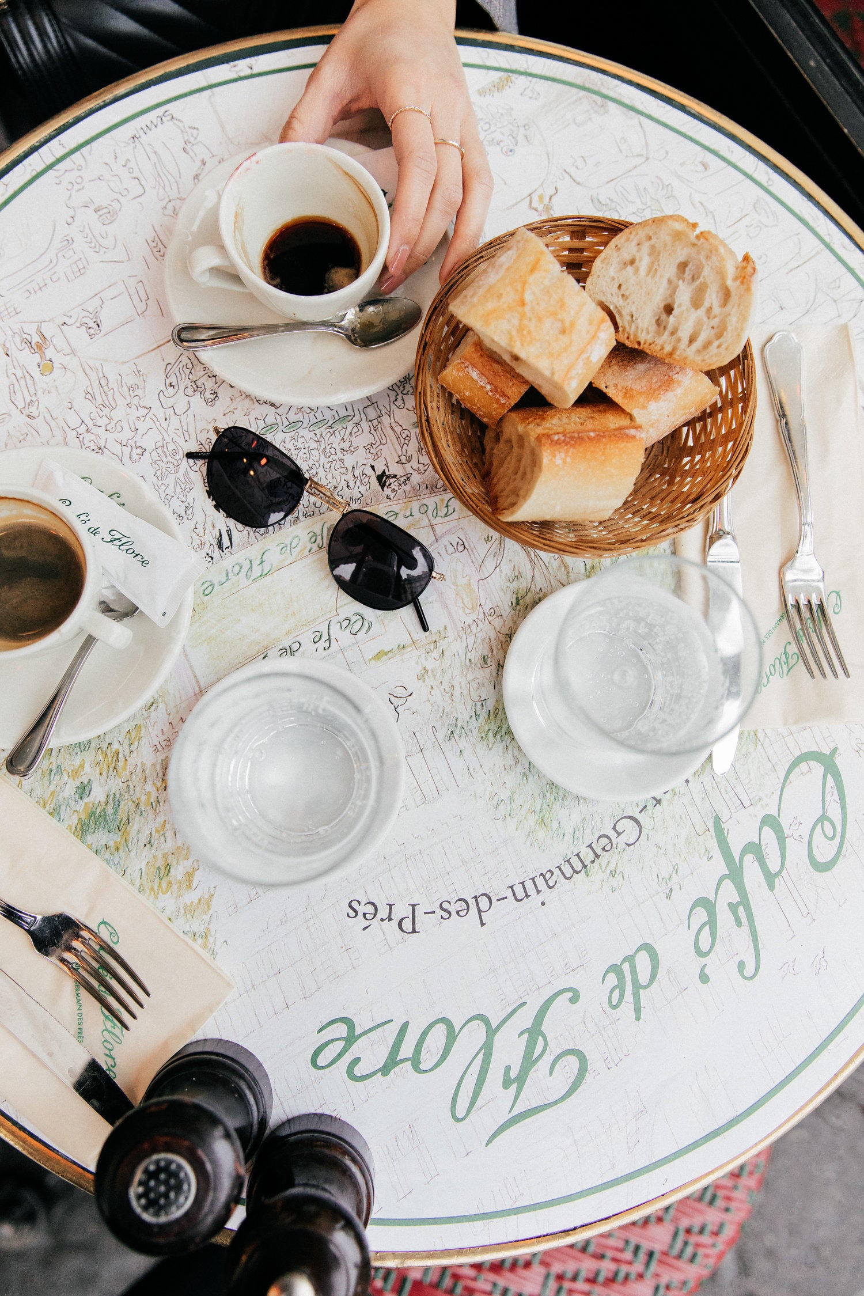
What's the distance to the silver fork near x=803, y=560 from the camera position?
A: 9.5in B: 42.9in C: 20.2in
Answer:
C
What does the metal spoon near x=347, y=325 measure lengthwise?
A: 5.3in B: 10.7in C: 21.7in
Answer:
A
Does a 4in opening suffice to grasp the white saucer near x=292, y=350 across its width?
A: Yes B: No
Answer:
B
Find the depth of the white saucer near x=292, y=350.
A: 38.9in B: 19.4in
Answer:
B
